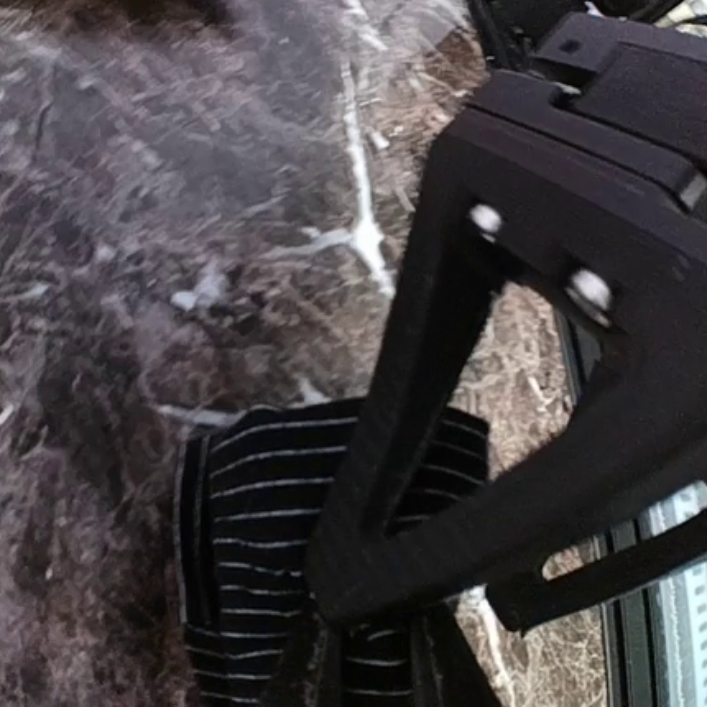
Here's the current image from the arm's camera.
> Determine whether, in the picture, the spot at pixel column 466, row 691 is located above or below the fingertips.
The spot at pixel column 466, row 691 appears below the fingertips in the picture.
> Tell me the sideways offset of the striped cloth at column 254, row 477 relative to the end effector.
0.024 m to the left or so.
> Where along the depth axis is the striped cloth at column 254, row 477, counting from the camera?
Close to 0.109 m.
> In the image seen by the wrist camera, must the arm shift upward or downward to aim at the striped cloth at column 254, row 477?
Head up to aim at the striped cloth at column 254, row 477.
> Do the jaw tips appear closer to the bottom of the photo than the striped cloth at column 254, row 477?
Yes.
